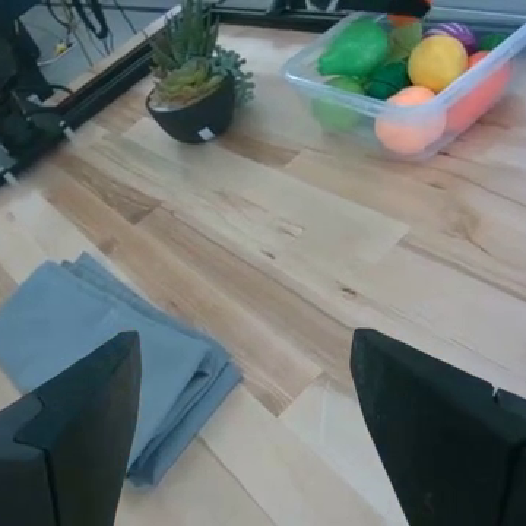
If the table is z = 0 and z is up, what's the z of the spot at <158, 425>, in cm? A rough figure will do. Its height is 3 cm.
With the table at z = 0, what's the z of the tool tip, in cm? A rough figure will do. The drop is 20 cm.
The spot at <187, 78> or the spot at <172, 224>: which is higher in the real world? It's the spot at <187, 78>.
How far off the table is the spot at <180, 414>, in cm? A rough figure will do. It's 2 cm up.
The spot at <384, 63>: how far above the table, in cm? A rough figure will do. It's 5 cm up.
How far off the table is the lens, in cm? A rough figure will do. The camera is at 29 cm.
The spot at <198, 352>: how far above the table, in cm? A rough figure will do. Its height is 4 cm.
